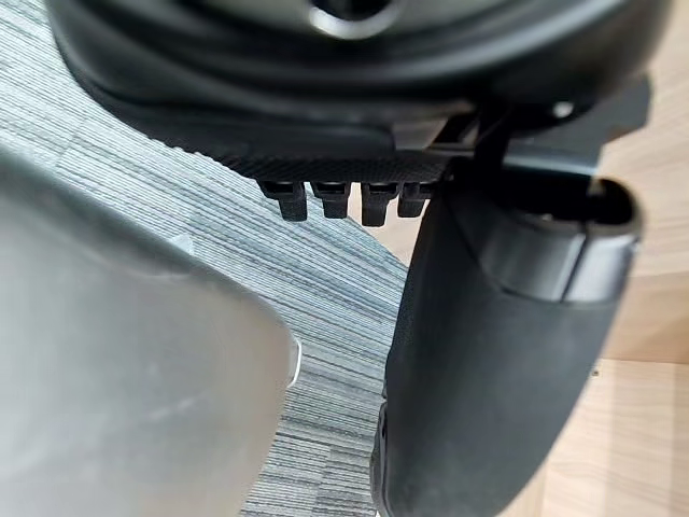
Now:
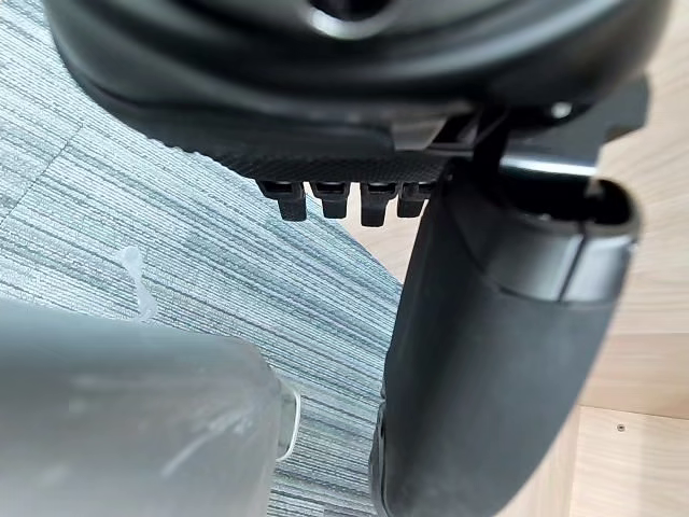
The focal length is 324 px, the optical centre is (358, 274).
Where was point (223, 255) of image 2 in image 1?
[225, 232]
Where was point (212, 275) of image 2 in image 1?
[217, 250]
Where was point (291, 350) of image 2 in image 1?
[292, 315]
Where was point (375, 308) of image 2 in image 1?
[367, 276]
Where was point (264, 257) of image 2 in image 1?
[262, 233]
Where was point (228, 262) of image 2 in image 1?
[230, 238]
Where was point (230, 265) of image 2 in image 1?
[232, 241]
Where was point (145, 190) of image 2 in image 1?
[149, 175]
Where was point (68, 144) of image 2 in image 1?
[76, 136]
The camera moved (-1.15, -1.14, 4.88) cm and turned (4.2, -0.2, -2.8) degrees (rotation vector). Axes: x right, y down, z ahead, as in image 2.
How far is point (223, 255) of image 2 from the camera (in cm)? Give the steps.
In image 1: (225, 232)
Lens distortion: small
With the camera's turn undone = (225, 232) rotated by (-4.2, 0.2, 2.8) degrees = (229, 250)
Parallax in x = 229 - 223 = 6 px, too small to triangulate
Depth by eye ≈ 45.1 cm
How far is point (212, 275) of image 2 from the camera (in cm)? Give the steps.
In image 1: (217, 250)
Lens distortion: small
With the camera's turn undone = (217, 250) rotated by (-4.2, 0.2, 2.8) degrees = (220, 267)
Parallax in x = 220 - 212 = 8 px, too small to triangulate
Depth by eye ≈ 44.0 cm
